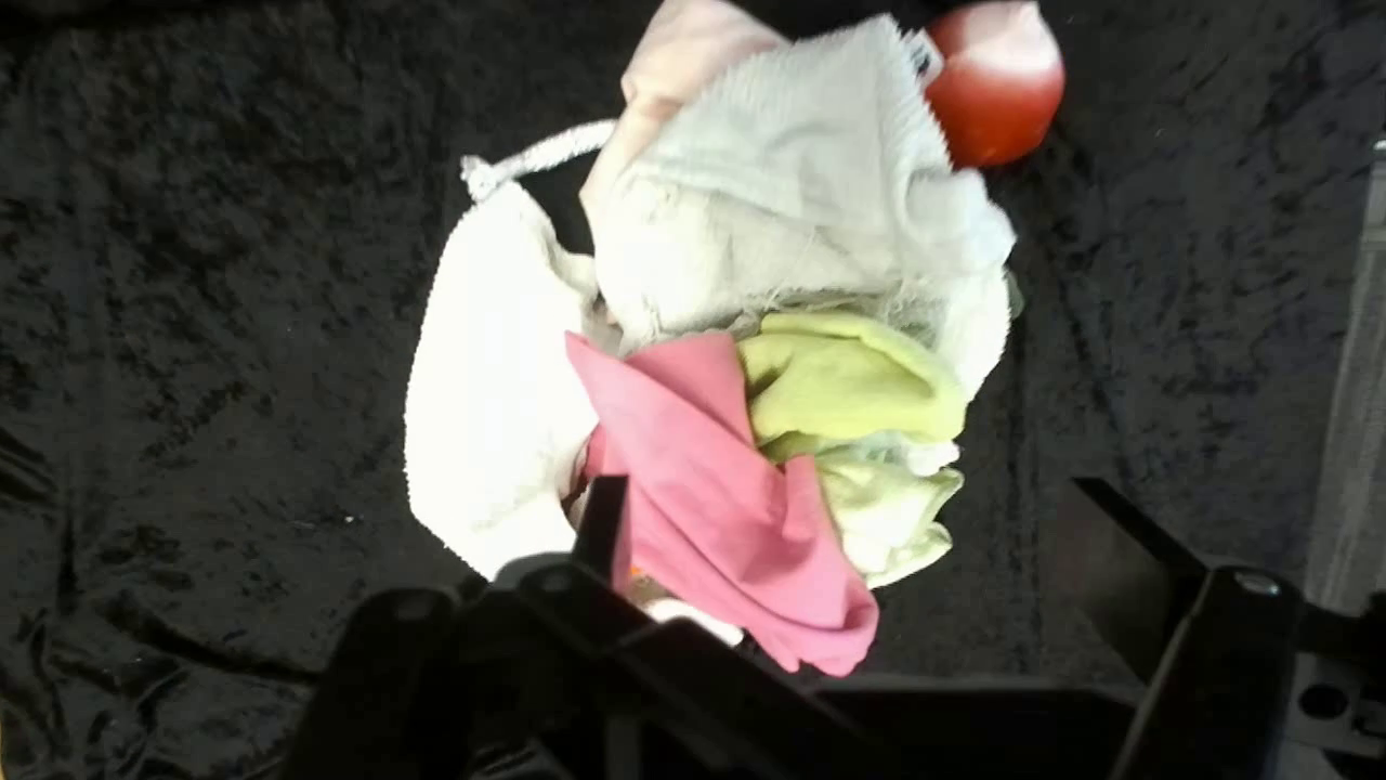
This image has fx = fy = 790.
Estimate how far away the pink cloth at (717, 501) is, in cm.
35.9
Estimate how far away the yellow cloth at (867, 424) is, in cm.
35.6
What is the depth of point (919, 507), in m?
0.369
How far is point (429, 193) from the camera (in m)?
0.449
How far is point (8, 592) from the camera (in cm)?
52.7
